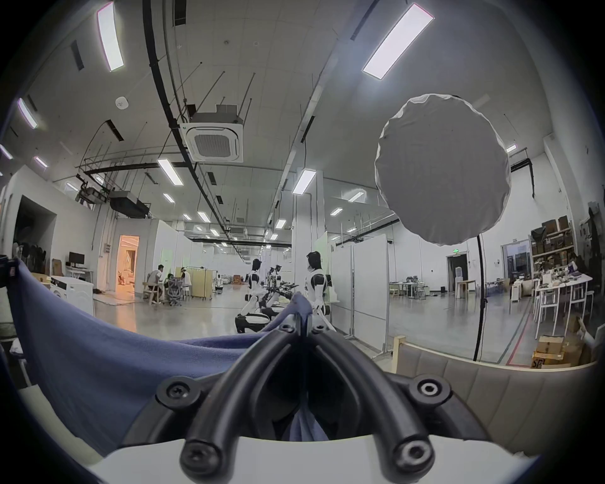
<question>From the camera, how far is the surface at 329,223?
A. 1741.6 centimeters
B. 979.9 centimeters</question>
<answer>B. 979.9 centimeters</answer>
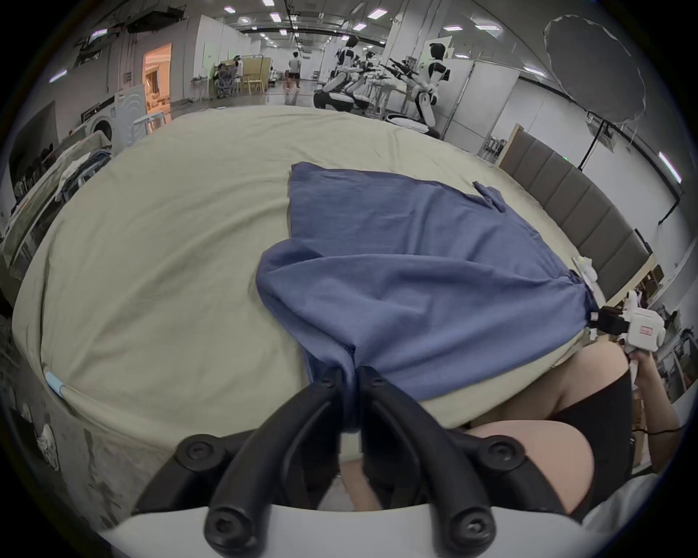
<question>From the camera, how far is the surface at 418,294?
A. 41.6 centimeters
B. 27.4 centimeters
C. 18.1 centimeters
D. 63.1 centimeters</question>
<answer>C. 18.1 centimeters</answer>
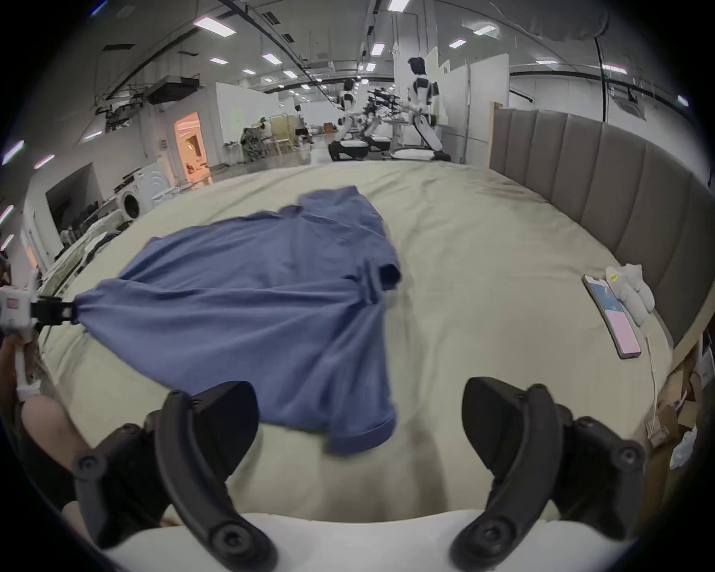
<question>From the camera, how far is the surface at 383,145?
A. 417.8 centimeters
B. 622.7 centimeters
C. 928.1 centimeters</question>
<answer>A. 417.8 centimeters</answer>
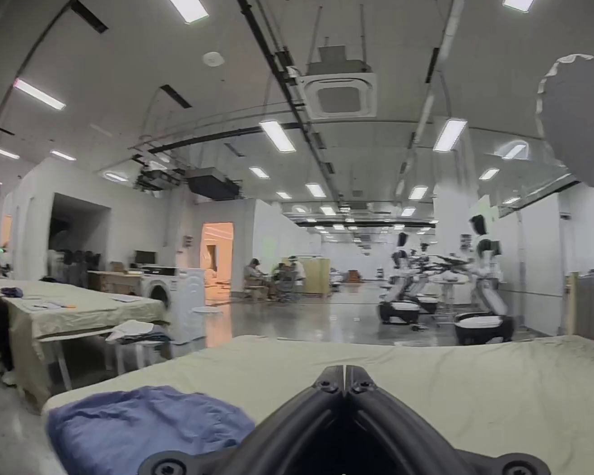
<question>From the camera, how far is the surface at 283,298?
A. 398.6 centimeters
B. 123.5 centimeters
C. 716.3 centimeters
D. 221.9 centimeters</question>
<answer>C. 716.3 centimeters</answer>
